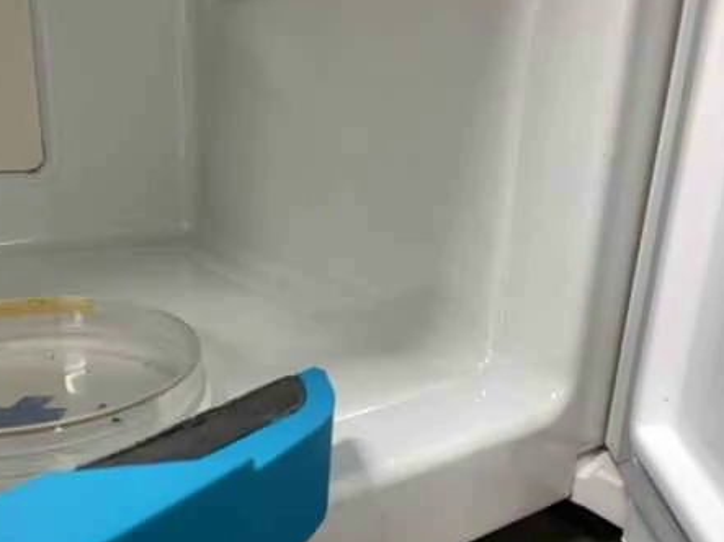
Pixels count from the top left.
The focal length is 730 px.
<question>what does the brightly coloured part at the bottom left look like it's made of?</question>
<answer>plastic, probably 3D printed</answer>
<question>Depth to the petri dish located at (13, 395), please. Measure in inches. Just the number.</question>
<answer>7.2</answer>
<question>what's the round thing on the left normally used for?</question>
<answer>It's normally used for holding samples or growing cultures in a lab.</answer>
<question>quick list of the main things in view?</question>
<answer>clear petri dish, blue gripper finger with dark pad, white chamber, open door</answer>
